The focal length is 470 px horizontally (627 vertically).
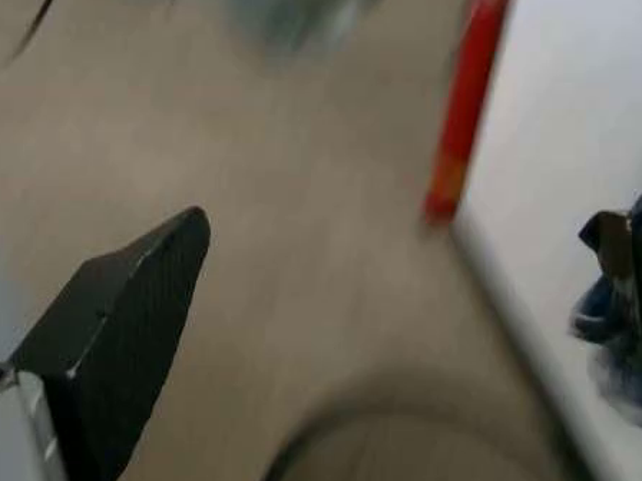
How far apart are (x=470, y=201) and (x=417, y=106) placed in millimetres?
680

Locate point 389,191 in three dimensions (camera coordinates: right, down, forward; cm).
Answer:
(18.0, -9.8, 121.6)

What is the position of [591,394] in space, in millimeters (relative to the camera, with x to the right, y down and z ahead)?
(384, 164, 639)

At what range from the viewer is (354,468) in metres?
0.607

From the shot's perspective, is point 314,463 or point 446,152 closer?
point 314,463

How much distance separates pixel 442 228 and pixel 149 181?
0.678m

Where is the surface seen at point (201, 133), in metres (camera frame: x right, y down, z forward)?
(-0.318, -0.215, 1.258)

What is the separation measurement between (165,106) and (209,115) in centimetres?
12.3

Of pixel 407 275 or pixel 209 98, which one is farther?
pixel 209 98

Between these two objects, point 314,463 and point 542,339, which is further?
point 542,339

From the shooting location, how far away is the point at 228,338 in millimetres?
742

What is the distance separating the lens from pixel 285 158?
4.078 ft

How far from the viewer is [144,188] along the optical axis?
1.019 meters

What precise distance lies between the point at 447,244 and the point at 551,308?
345mm

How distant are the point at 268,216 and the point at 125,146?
393 mm

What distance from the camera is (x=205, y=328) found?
75.3 cm

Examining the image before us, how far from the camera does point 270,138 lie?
131.6cm

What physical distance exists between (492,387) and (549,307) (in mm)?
137

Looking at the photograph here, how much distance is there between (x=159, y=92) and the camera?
1403 mm

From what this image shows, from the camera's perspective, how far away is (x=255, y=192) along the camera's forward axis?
109.0 centimetres

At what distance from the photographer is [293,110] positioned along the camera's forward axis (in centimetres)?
151.1

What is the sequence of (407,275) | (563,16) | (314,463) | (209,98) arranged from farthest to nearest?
(209,98), (407,275), (563,16), (314,463)

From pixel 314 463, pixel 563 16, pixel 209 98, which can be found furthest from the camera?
pixel 209 98
